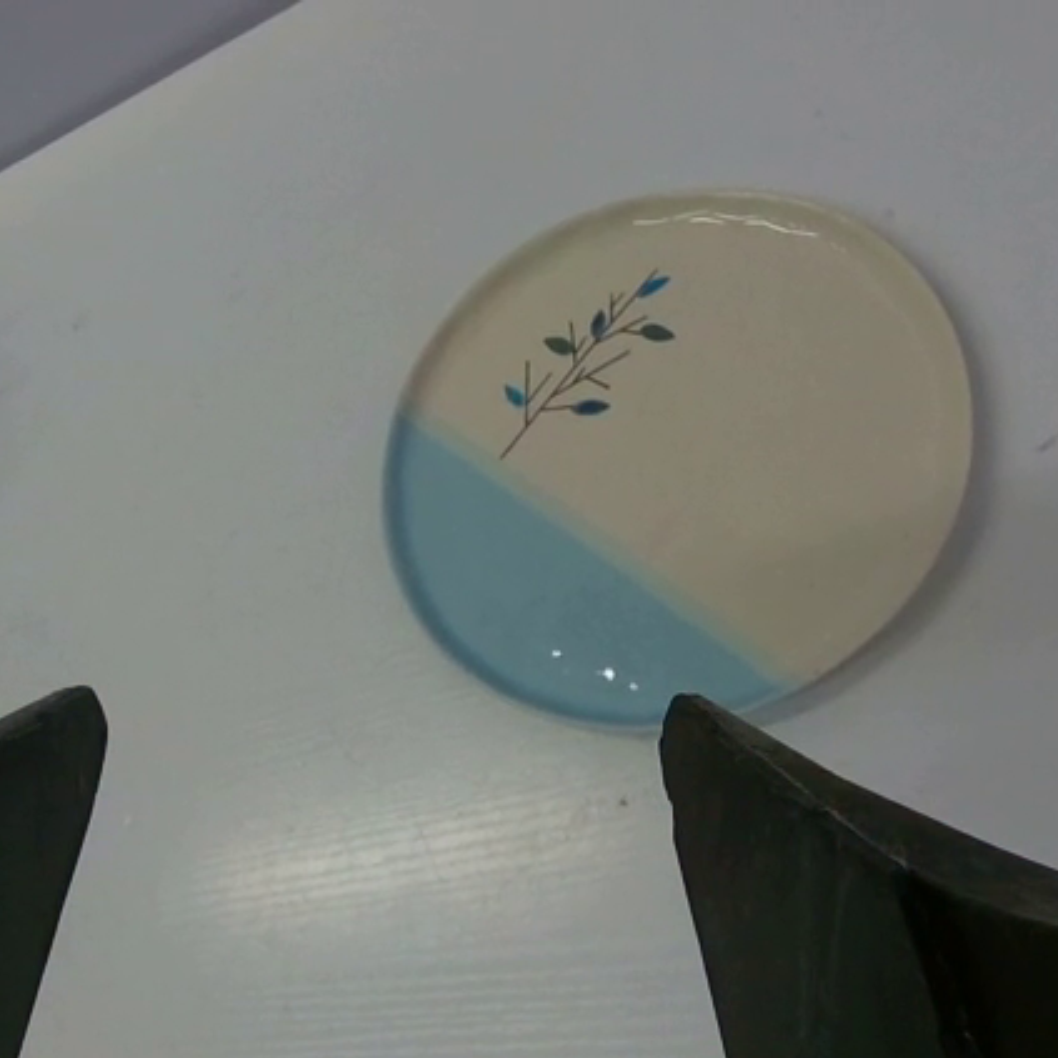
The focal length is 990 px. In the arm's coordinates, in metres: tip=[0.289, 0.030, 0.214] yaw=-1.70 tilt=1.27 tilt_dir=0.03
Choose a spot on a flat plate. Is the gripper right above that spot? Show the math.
Flat plate: pixel (681, 463)
Spot straight below the gripper: (685, 847)
Offset right in the picture ≈ 0.012 m
Offset up in the picture ≈ 0.132 m
Picture right, in the arm's axes = (cos(yaw), sin(yaw)) = (cos(-1.70), sin(-1.70)) = (-0.129, -0.992)
Picture up, in the arm's axes = (-sin(yaw), cos(yaw)) = (0.992, -0.129)
Move = offset right * picture right + offset up * picture up = 0.012 * (-0.129, -0.992) + 0.132 * (0.992, -0.129) = (0.129, -0.029) m
Target = tip + move = (0.289, 0.030) + (0.129, -0.029) = (0.418, 0.001) m
Distance to move = sqrt(0.129^2 + (-0.029)^2) = 0.132 m
Lined up (within 0.02 m)? 0.132 >= 0.02, so no
